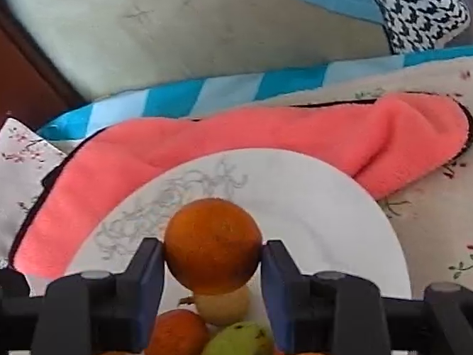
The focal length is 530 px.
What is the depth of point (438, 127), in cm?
25.5
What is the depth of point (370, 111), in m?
0.280
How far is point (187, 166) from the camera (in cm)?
31.2
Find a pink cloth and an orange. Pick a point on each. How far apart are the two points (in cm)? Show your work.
Pink cloth: pixel (399, 138), depth: about 26.0 cm
Orange: pixel (214, 241), depth: about 13.3 cm
Gap in the image plane: about 9.9 cm
Depth gap = 26.0 - 13.3 = 12.7 cm
Distance = sqrt(gap in the image plane^2 + depth gap^2) = sqrt(9.9^2 + 12.7^2) = 16.1 cm
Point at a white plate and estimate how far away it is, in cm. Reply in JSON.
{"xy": [308, 206], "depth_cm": 25.8}
